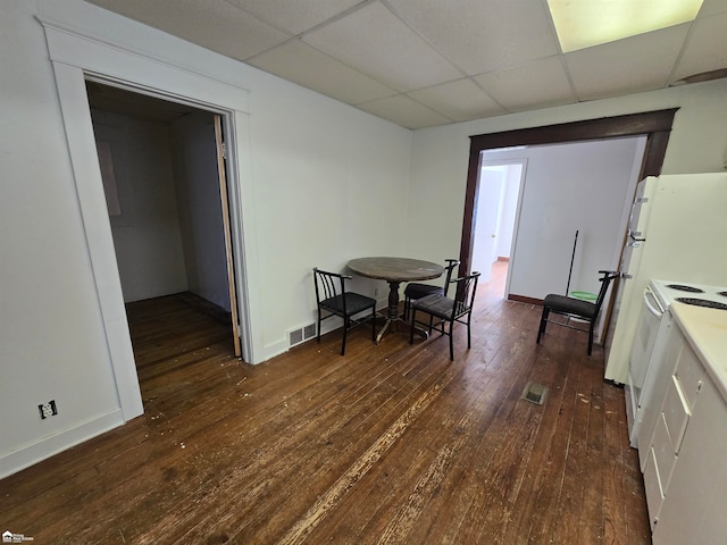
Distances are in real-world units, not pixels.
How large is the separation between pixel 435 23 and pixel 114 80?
1782 millimetres

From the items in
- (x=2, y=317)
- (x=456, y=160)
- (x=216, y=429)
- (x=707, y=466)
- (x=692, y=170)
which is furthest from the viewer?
(x=456, y=160)

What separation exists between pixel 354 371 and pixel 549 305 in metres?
2.13

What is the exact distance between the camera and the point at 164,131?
409 centimetres

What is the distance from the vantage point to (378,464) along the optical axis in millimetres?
1645

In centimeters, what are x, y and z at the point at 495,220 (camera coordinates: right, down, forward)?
(267, -104, 594)

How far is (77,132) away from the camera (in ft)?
4.99

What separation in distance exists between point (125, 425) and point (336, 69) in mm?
2846

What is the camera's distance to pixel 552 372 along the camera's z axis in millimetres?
2580

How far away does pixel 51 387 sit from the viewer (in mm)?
1619

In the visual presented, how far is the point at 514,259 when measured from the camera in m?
4.52

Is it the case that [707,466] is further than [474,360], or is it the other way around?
[474,360]

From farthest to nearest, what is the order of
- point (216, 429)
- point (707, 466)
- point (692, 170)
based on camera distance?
point (692, 170), point (216, 429), point (707, 466)

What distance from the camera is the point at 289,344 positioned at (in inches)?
113

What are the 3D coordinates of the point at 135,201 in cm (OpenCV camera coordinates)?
(-307, -96, 397)

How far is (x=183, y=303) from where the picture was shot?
13.3 ft

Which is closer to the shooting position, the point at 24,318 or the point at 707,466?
the point at 707,466

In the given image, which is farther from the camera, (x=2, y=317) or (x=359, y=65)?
(x=359, y=65)

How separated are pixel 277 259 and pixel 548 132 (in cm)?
293

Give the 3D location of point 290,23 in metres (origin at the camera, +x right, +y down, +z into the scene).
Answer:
(-0.41, -1.39, 1.64)

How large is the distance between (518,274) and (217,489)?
447 centimetres

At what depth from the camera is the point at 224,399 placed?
7.06 ft

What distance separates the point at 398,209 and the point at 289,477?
323 cm
